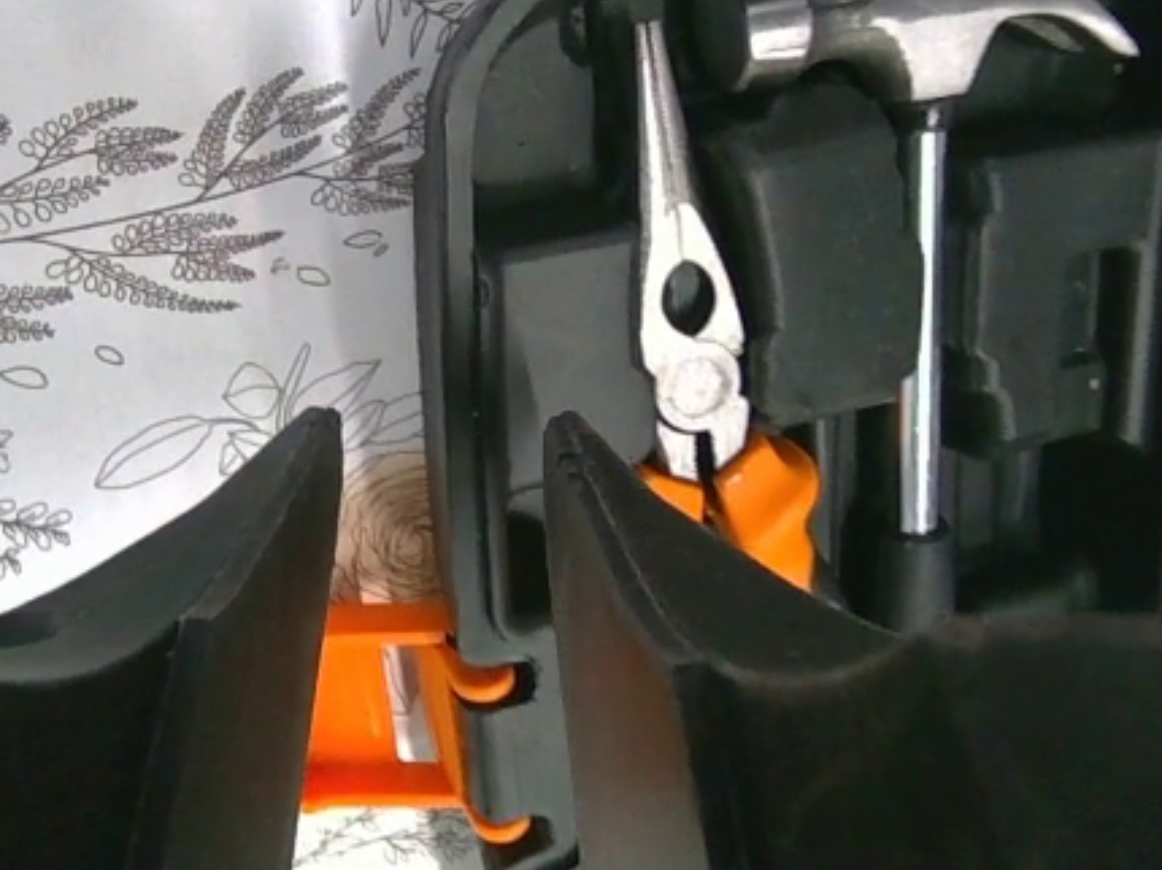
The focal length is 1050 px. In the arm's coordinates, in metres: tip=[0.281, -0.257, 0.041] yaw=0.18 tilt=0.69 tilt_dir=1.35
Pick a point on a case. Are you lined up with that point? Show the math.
Case: at (1133, 239)
Going straight down, the gripper lands at: (432, 427)
Gap right in the picture ≈ 0.130 m
Gap up in the picture ≈ 0.019 m
Picture right, in the arm's axes = (cos(yaw), sin(yaw)) = (cos(0.18), sin(0.18)) = (0.984, 0.179)
Picture up, in the arm's axes = (-sin(yaw), cos(yaw)) = (-0.179, 0.984)
Move = gap right × picture right + gap up × picture up = 0.130 × (0.984, 0.179) + 0.019 × (-0.179, 0.984) = (0.125, 0.042) m
New position = tip + move = (0.281, -0.257) + (0.125, 0.042) = (0.406, -0.215) m
Distance to move = √(0.125² + 0.042²) = 0.132 m
Lined up (within 0.02 m)? 0.132 ≥ 0.02, so no
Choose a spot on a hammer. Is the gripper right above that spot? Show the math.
Hammer: at (909, 14)
Going straight down, the gripper lands at: (432, 427)
Gap right in the picture ≈ 0.078 m
Gap up in the picture ≈ 0.058 m
Picture right, in the arm's axes = (cos(yaw), sin(yaw)) = (cos(0.18), sin(0.18)) = (0.984, 0.179)
Picture up, in the arm's axes = (-sin(yaw), cos(yaw)) = (-0.179, 0.984)
Move = gap right × picture right + gap up × picture up = 0.078 × (0.984, 0.179) + 0.058 × (-0.179, 0.984) = (0.066, 0.071) m
New position = tip + move = (0.281, -0.257) + (0.066, 0.071) = (0.347, -0.186) m
Distance to move = √(0.066² + 0.071²) = 0.097 m
Lined up (within 0.02 m)? 0.097 ≥ 0.02, so no
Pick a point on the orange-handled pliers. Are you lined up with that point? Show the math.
Orange-handled pliers: at (741, 482)
Going straight down, the gripper lands at: (432, 427)
Gap right in the picture ≈ 0.054 m
Gap up in the picture ≈ -0.018 m
Picture right, in the arm's axes = (cos(yaw), sin(yaw)) = (cos(0.18), sin(0.18)) = (0.984, 0.179)
Picture up, in the arm's axes = (-sin(yaw), cos(yaw)) = (-0.179, 0.984)
Move = gap right × picture right + gap up × picture up = 0.054 × (0.984, 0.179) + (-0.018) × (-0.179, 0.984) = (0.056, -0.008) m
New position = tip + move = (0.281, -0.257) + (0.056, -0.008) = (0.337, -0.265) m
Distance to move = √(0.056² + (-0.008)²) = 0.057 m
Lined up (within 0.02 m)? 0.057 ≥ 0.02, so no
